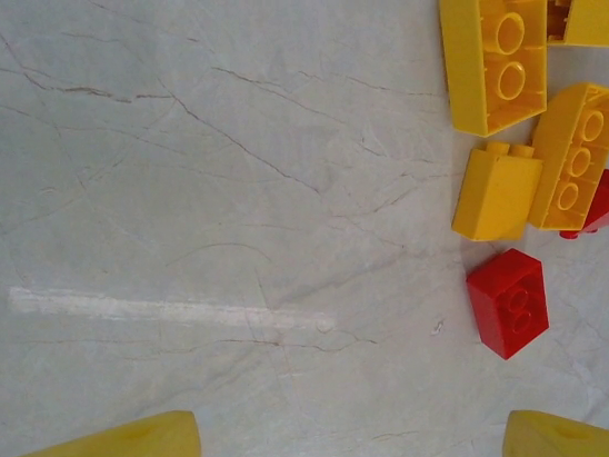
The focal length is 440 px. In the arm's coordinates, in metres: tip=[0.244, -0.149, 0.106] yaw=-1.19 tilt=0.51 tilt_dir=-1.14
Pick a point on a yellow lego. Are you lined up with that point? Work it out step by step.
Yellow lego: pixel (493, 38)
Spot straight below the gripper: (234, 275)
Offset right in the picture ≈ 0.091 m
Offset up in the picture ≈ 0.080 m
Picture right, in the arm's axes = (cos(yaw), sin(yaw)) = (cos(-1.19), sin(-1.19)) = (0.372, -0.928)
Picture up, in the arm's axes = (-sin(yaw), cos(yaw)) = (0.928, 0.372)
Move = offset right × picture right + offset up × picture up = 0.091 × (0.372, -0.928) + 0.080 × (0.928, 0.372) = (0.108, -0.055) m
Goal = tip + move = (0.244, -0.149) + (0.108, -0.055) = (0.352, -0.204) m
Length of the move = √(0.108² + (-0.055)²) = 0.121 m
Lined up (within 0.02 m)? 0.121 ≥ 0.02, so no
